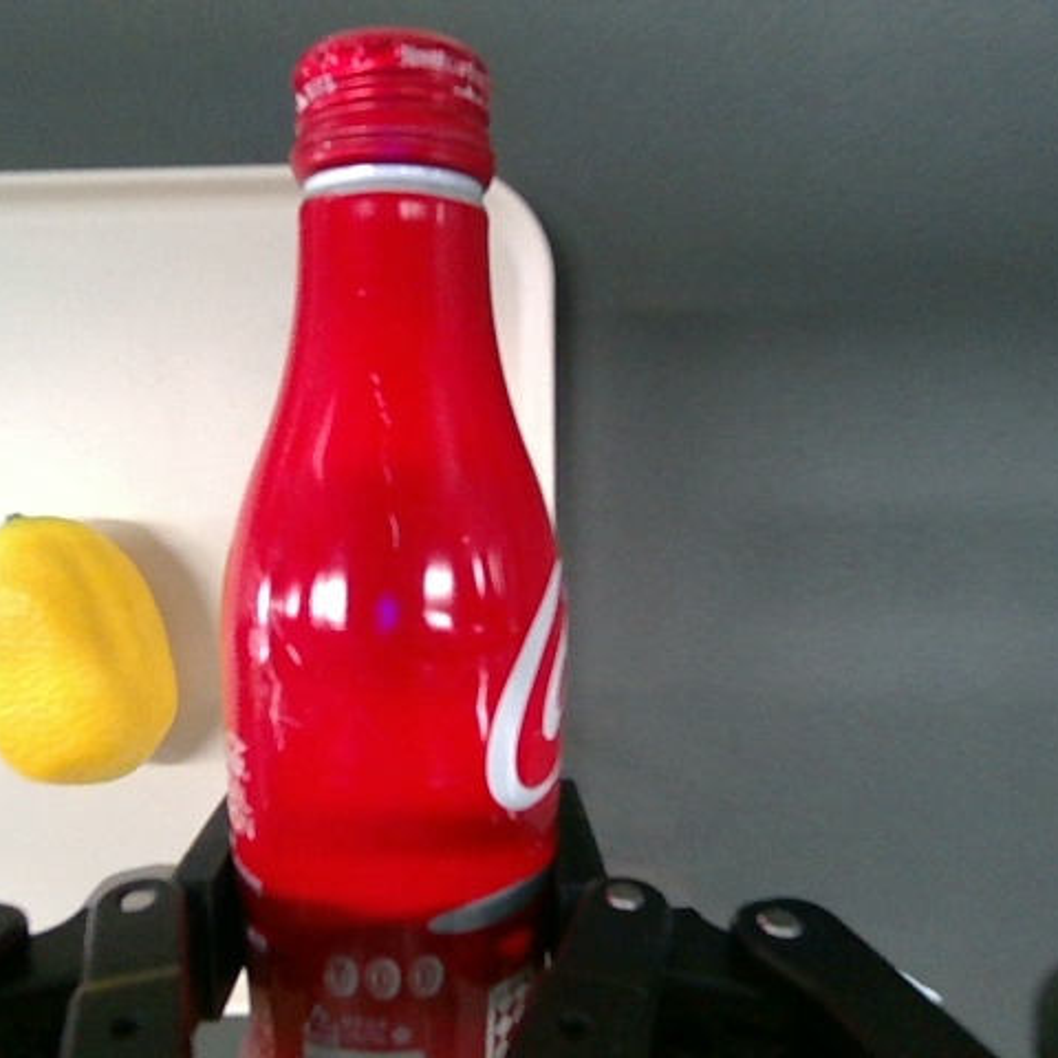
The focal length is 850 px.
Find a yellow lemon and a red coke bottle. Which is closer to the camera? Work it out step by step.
Yellow lemon: pixel (56, 633), depth: about 23.4 cm
Red coke bottle: pixel (395, 589), depth: about 10.3 cm
Depths: 10.3 < 23.4
Closer to the camera: red coke bottle
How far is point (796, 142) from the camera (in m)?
0.26
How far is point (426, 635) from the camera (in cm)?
10.3
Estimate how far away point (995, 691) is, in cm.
27.7
